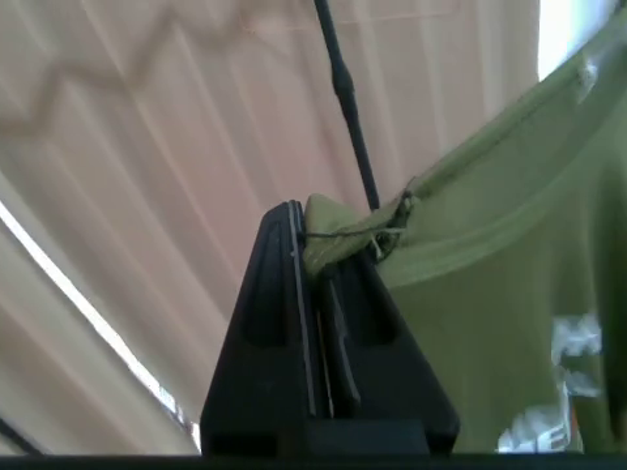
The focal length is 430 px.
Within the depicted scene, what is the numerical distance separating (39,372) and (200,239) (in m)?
0.414

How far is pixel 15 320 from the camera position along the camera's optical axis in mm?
759

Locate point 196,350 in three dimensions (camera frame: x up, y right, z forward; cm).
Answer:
(-27.4, -28.1, 100.8)

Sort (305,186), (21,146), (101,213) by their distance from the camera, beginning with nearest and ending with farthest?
(21,146) → (101,213) → (305,186)

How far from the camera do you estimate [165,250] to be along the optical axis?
83.3 cm

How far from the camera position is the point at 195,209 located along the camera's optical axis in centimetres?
88.2

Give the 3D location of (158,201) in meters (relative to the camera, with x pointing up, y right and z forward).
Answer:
(0.065, -0.295, 0.794)

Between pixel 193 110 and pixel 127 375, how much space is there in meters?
0.566

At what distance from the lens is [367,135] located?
103.7 cm

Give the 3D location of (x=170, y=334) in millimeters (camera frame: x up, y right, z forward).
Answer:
(-223, -323, 943)

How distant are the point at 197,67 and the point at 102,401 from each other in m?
0.743

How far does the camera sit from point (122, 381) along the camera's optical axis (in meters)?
0.879

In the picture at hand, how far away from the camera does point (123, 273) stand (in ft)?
2.720

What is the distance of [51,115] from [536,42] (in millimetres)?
1265

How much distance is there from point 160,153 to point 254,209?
0.221 metres

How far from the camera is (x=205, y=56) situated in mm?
752

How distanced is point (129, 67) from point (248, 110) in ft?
0.802

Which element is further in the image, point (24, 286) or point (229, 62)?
point (229, 62)

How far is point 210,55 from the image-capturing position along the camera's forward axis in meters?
0.770

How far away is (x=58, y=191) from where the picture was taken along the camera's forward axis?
701 millimetres

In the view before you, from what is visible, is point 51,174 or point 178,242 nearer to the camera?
point 51,174

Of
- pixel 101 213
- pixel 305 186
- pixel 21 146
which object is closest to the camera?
pixel 21 146

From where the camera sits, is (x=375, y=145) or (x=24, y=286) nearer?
(x=24, y=286)
